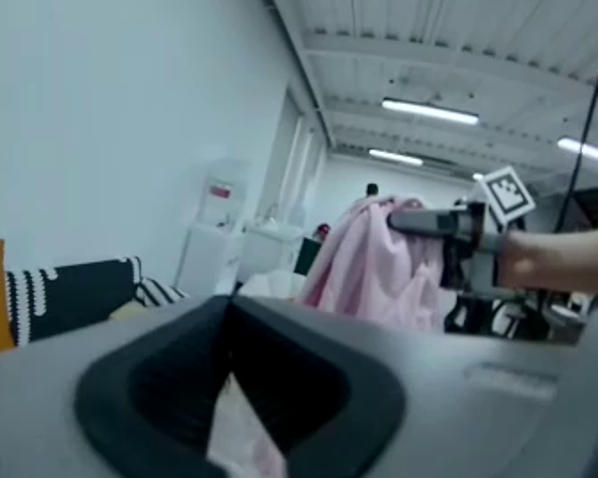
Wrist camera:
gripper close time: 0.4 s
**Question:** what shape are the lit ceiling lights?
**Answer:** they're long, thin strips.

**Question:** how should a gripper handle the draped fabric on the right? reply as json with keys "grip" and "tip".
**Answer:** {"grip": "pinch a fold gently but firmly", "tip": "lift slowly so it doesn't slip or snag"}

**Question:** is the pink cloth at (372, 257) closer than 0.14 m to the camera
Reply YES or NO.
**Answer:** NO

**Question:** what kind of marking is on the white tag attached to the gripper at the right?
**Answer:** it has a black and white square marker pattern, like a fiducial tag.

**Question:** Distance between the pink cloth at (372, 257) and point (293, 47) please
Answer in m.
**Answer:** Roughly 3.39 m in a straight line.

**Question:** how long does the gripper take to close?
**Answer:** it takes 0.4 s to close.

